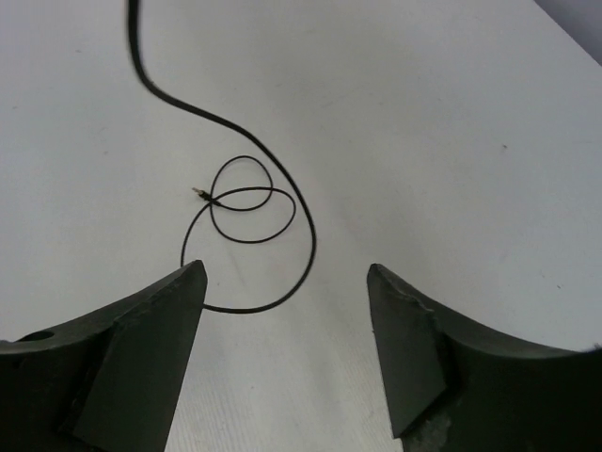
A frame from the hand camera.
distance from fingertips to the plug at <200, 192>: 24.6 cm.
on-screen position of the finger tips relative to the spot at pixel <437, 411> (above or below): Above.
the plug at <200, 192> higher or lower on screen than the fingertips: Higher.
